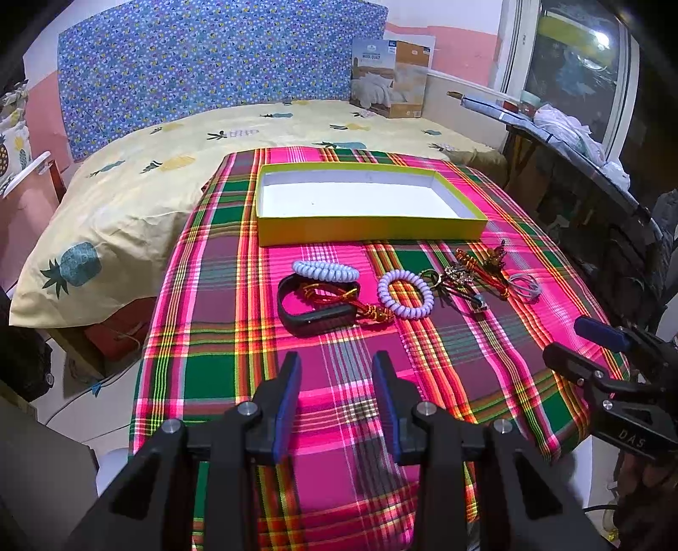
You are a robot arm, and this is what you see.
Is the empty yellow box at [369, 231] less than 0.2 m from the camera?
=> No
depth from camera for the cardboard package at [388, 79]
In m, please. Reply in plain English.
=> The cardboard package at [388, 79] is at a depth of 1.076 m.
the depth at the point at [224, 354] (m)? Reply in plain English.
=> The distance between the lens and the point at [224, 354] is 0.169 m.
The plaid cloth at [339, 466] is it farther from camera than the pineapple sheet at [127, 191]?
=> No
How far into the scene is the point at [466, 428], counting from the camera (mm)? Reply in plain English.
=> Relative to the camera, the point at [466, 428] sits at a depth of 70 mm.
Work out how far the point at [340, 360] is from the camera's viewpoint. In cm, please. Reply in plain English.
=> The point at [340, 360] sits 17.9 cm from the camera.
